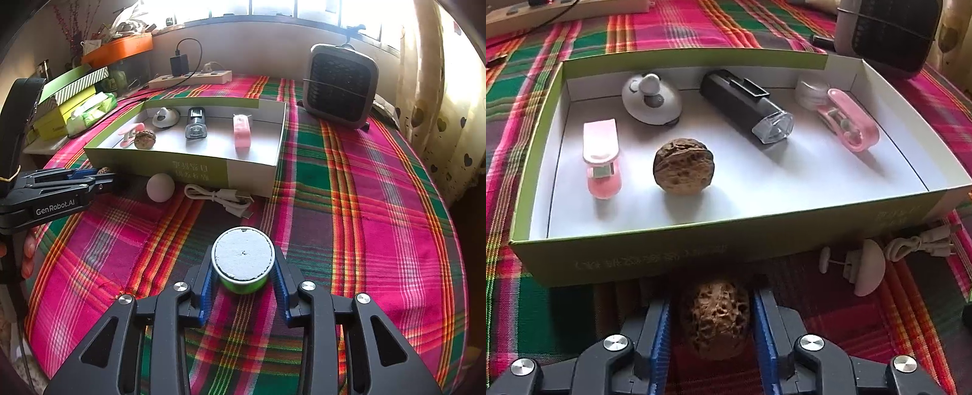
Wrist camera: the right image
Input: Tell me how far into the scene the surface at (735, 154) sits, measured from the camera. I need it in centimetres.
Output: Approx. 18.4 cm.
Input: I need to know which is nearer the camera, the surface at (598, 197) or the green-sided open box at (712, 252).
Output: The green-sided open box at (712, 252).
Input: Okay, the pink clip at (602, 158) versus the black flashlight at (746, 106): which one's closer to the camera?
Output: The pink clip.
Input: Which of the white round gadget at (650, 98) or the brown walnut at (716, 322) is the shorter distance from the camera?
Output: The brown walnut.
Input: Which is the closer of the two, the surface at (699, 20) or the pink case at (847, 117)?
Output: The pink case at (847, 117).
